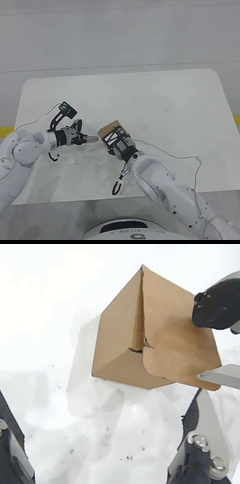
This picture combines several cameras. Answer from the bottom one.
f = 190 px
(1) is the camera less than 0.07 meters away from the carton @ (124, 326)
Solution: no
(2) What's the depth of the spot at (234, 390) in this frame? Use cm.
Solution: around 32.9 centimeters
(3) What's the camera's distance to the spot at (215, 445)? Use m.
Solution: around 0.086 meters
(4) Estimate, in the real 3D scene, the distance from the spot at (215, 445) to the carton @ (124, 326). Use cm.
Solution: around 10.9 centimeters
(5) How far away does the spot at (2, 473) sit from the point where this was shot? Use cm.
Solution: around 5.9 centimeters
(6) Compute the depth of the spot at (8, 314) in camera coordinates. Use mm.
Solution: around 183 millimeters
